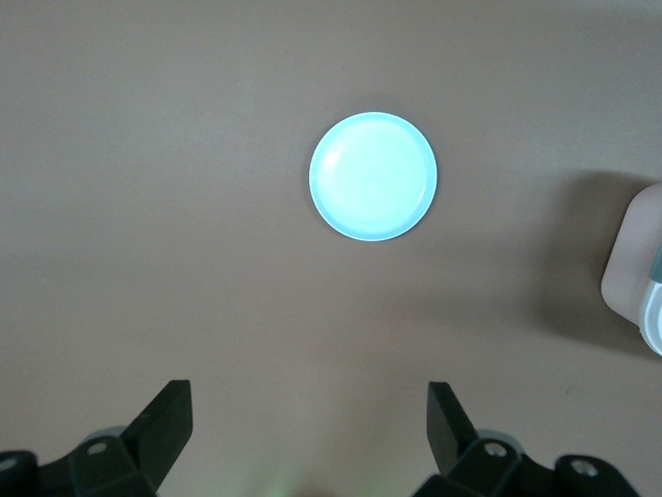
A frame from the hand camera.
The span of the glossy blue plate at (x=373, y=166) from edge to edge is 18.5 cm.
